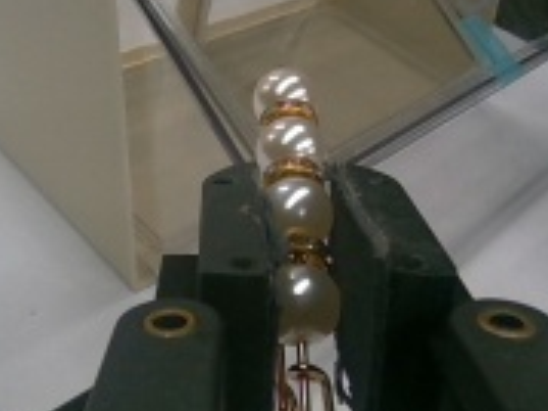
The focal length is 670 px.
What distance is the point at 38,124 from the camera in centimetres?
25.7

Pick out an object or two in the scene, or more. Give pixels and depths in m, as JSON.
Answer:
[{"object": "box", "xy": [344, 13], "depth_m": 0.242}]

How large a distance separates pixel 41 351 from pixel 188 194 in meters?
0.077

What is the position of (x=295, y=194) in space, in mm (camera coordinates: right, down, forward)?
(3, -2, 99)

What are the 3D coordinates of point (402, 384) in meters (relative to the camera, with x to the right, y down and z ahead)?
(0.015, 0.022, 0.082)

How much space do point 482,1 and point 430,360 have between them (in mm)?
237

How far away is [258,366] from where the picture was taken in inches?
3.17

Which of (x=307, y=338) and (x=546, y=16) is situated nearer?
(x=307, y=338)

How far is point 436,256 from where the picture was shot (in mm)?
82

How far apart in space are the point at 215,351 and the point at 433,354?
2.7 cm

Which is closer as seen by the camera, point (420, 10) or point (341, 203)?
point (341, 203)

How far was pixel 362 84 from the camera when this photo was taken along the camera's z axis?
9.13 inches

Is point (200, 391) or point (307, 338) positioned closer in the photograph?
point (200, 391)

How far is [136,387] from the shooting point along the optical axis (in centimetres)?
6.2

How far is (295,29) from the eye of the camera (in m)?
0.225

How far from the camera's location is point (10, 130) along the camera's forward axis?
27.5 cm

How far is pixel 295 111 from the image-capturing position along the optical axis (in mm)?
116

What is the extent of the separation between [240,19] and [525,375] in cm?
16.4
